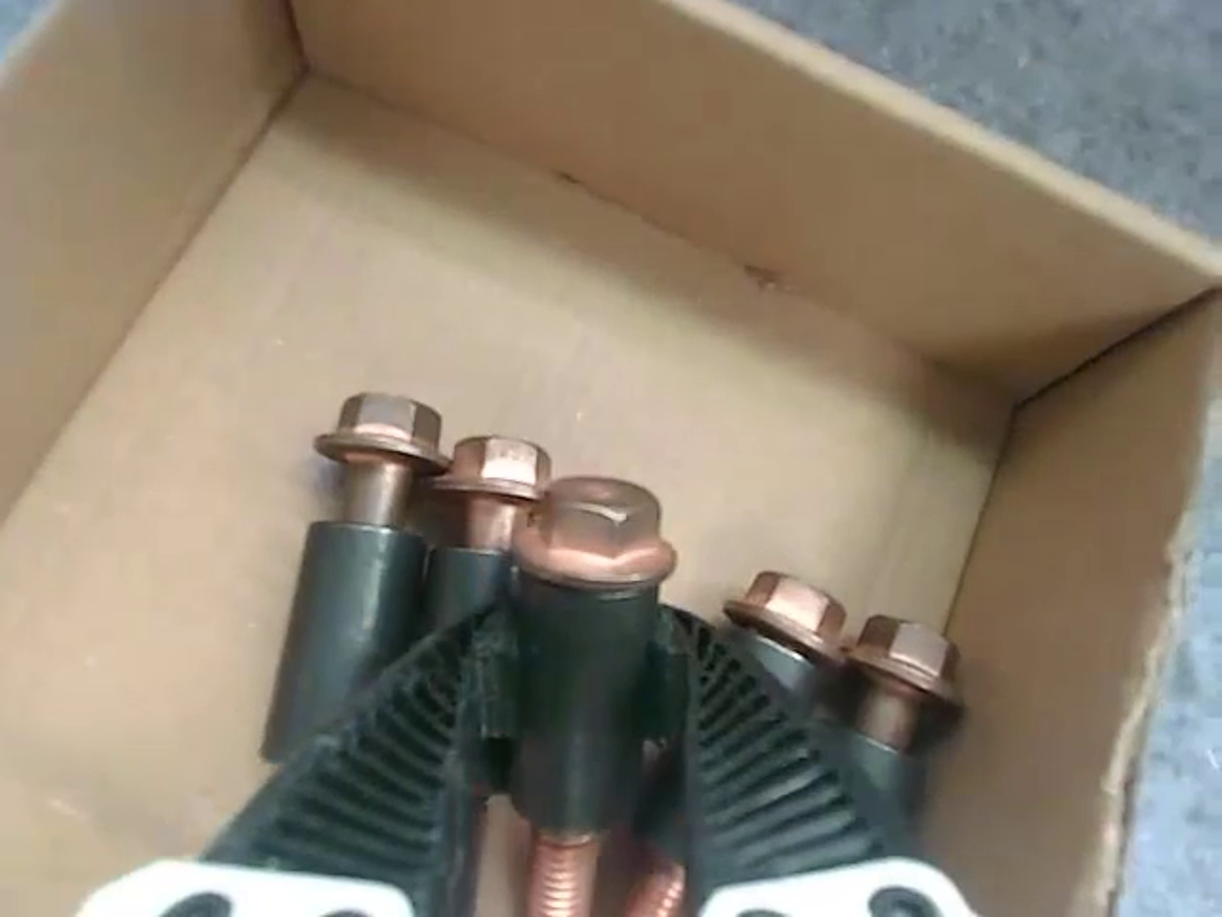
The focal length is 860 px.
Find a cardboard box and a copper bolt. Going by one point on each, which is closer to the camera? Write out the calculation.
Cardboard box: at (652, 237), depth ≈ 16.1 cm
Copper bolt: at (499, 476), depth ≈ 12.8 cm
Compare the depths: 12.8 < 16.1
Closer to the camera: copper bolt
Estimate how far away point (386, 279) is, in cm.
15.2
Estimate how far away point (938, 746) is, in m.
0.135
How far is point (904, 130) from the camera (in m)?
0.118
